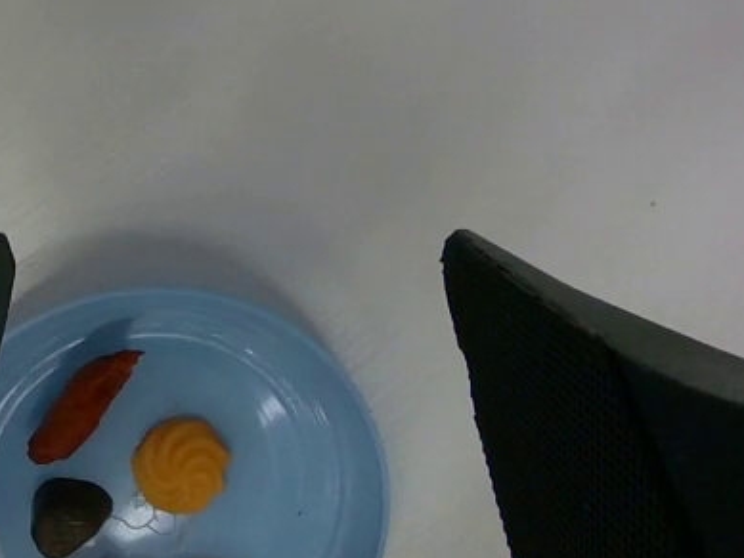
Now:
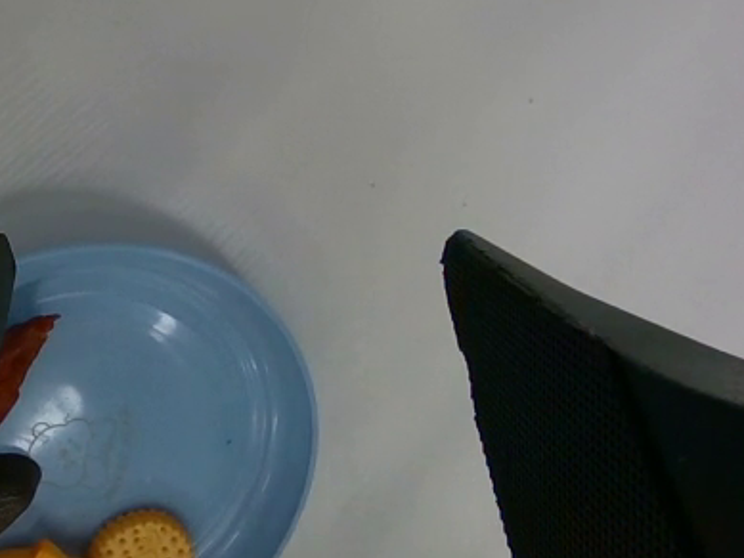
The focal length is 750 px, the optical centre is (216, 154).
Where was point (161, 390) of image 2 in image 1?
[236, 445]
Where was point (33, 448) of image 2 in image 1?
[107, 479]
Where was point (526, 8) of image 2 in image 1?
[651, 109]
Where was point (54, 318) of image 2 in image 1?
[138, 354]
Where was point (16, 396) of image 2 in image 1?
[95, 425]
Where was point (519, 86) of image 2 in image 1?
[639, 189]
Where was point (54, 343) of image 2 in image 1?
[138, 378]
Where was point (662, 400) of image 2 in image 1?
on the gripper
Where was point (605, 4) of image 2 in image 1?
out of view
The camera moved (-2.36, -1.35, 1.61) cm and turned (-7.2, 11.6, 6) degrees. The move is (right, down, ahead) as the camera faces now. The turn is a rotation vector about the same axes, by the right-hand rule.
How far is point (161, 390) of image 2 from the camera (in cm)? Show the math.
Same point in image 1: (236, 445)
Lens distortion: small
Without the rotation = (236, 445) rotated by (7.2, -11.6, -6) degrees = (110, 348)
Parallax in x = 110 - 161 = -51 px
Pixels from centre = 110 - 216 = -106 px
Depth = (focal length * move right - pixels from centre * move ahead) / parallax = (750 * (-2.36) - (-106) * 1.61) / (-51) = (-1770 - (-170.66)) / (-51) = -1599.34 / (-51) = 31.4 cm
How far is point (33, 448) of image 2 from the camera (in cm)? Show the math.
Same point in image 1: (107, 479)
Lens distortion: small
Without the rotation = (107, 479) rotated by (7.2, -11.6, -6) degrees = (-15, 402)
Parallax in x = -15 - 33 = -48 px
Pixels from centre = -15 - 216 = -231 px
Depth = (focal length * move right - pixels from centre * move ahead) / parallax = (750 * (-2.36) - (-231) * 1.61) / (-48) = (-1770 - (-371.91)) / (-48) = -1398.09 / (-48) = 29.1 cm
